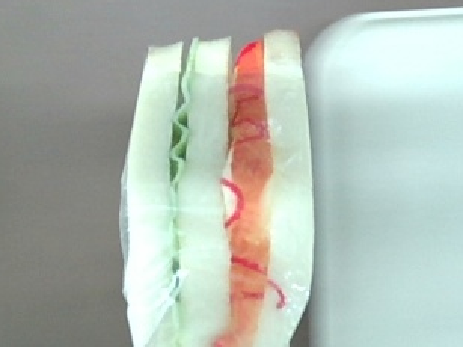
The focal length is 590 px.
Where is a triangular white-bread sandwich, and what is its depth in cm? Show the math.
Pixel: (216, 187)
Edge pixels: (125, 290), (308, 284)
Apparent size = √((308 − 125)² + (290 − 284)²) = 183 px
Real size ≈ 4.1 cm
Distance from the camera = focal length × real size ÷ apparent size = 590 × 4.1 ÷ 183 = 13.2 cm
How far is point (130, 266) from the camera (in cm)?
13.3
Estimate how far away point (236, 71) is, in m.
0.163
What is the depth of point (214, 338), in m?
0.127
